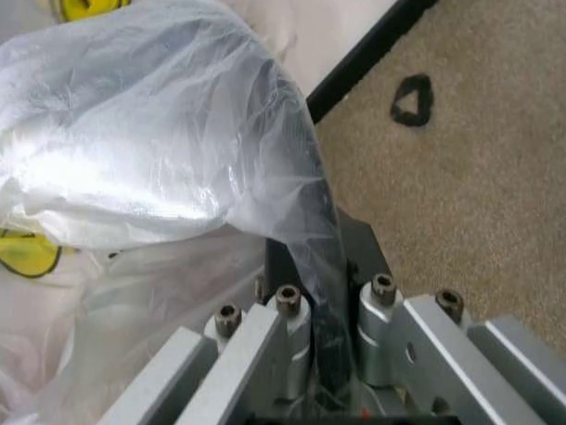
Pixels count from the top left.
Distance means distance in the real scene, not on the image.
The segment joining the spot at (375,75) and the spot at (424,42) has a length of 78 mm.
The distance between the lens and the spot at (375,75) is 500 mm.
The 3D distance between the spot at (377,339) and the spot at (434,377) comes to 22 mm.
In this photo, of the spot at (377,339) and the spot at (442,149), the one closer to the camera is the spot at (377,339).
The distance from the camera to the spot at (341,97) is 530 mm.
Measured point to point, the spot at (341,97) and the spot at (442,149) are 184 mm apart.
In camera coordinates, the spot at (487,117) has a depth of 388 mm.
